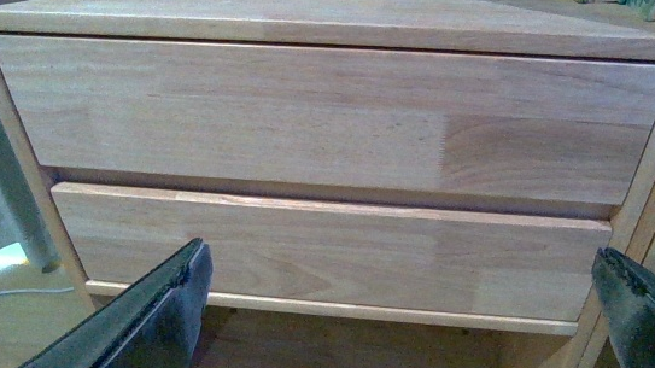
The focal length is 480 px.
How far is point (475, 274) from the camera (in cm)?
48.2
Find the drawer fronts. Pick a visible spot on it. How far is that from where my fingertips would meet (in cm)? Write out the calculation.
Where the fingertips would meet: pixel (400, 261), depth ≈ 10.2 cm
Drawer fronts: pixel (322, 122), depth ≈ 40.6 cm
Forward = object depth − fingertip depth = 40.6 − 10.2 = 30.4 cm
Right of the fingertips ≈ -3.8 cm
Down from the fingertips ≈ -5.3 cm
Distance = √(forward² + right² + down²) = √(30.4² + (-3.8)² + (-5.3)²) = 31.1 cm
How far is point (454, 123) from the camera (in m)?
0.395
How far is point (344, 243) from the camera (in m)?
0.476
